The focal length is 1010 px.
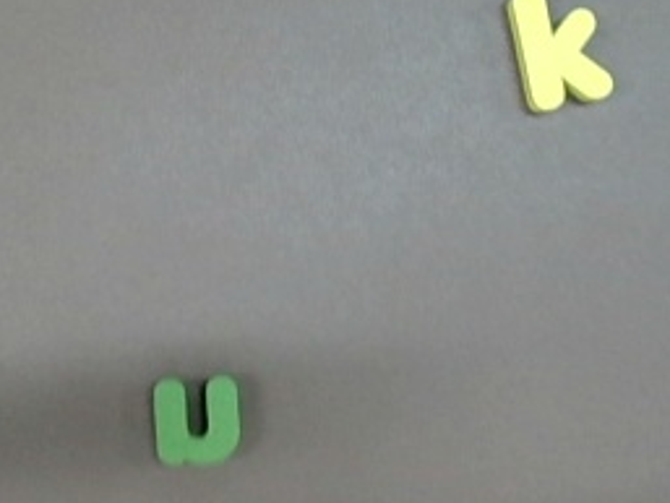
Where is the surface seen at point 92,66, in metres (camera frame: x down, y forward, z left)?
(-0.050, 0.279, 0.067)

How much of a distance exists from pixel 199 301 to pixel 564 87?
116mm

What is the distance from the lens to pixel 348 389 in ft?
0.930

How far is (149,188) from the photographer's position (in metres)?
0.280

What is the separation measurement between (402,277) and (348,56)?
63 millimetres

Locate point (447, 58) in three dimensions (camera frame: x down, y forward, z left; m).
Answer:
(-0.052, 0.286, -0.030)

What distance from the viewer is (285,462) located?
28.2cm

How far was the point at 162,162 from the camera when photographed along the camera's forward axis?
28.0cm

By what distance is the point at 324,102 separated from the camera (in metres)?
0.284

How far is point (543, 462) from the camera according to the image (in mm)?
287

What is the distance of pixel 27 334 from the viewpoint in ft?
0.908

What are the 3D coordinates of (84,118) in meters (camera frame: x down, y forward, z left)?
(-0.036, 0.279, 0.069)

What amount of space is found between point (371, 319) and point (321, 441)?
0.122 ft

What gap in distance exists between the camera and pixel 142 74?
0.919 feet

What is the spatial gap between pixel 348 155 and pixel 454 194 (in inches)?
1.24

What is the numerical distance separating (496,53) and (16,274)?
146mm

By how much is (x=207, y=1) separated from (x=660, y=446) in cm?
17.8

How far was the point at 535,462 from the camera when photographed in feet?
0.942
